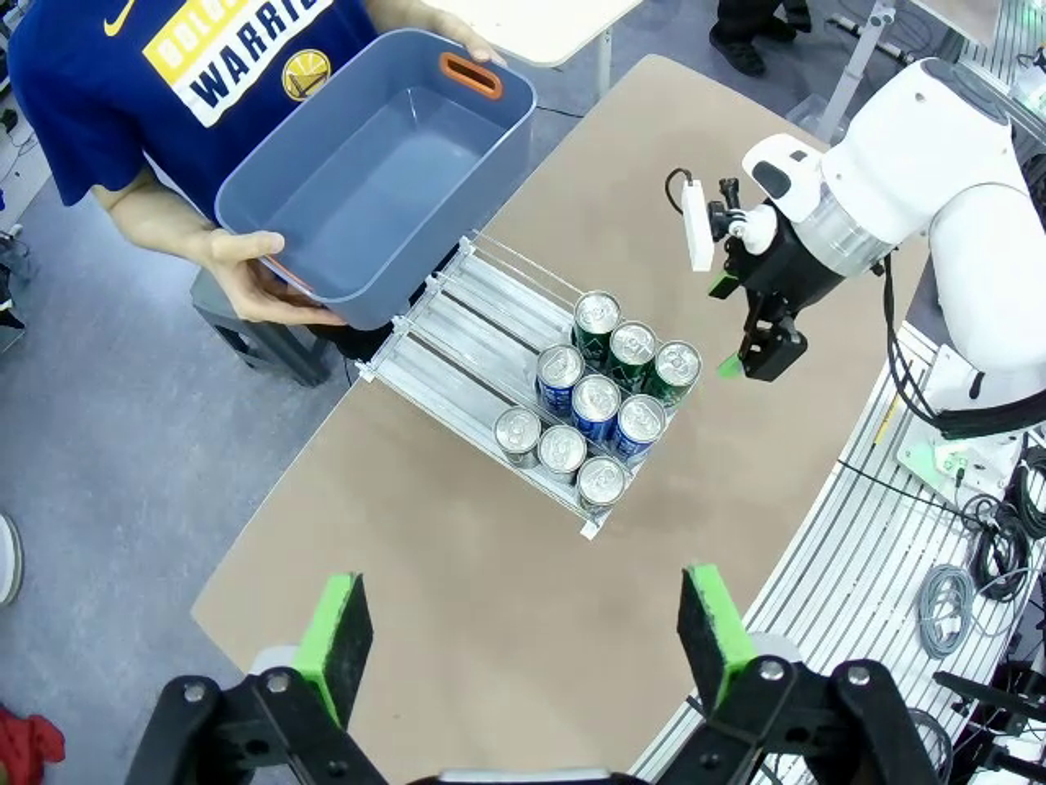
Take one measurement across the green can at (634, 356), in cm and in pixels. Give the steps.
Real size ≈ 4.6 cm
Endpoints: (610, 354), (652, 358)
Size in the image = √((652 - 610)² + (358 - 354)²) = 42 px
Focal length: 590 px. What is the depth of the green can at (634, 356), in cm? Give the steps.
Distance from the camera = focal length · real size / size in the image = 590 · 4.6 / 42 = 64.6 cm
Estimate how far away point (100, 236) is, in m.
2.02
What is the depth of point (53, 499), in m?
1.69
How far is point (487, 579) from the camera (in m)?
0.71
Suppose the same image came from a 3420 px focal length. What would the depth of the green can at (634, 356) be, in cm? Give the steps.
Distance from the camera = focal length · real size / size in the image = 3420 · 4.6 / 42 = 374.6 cm
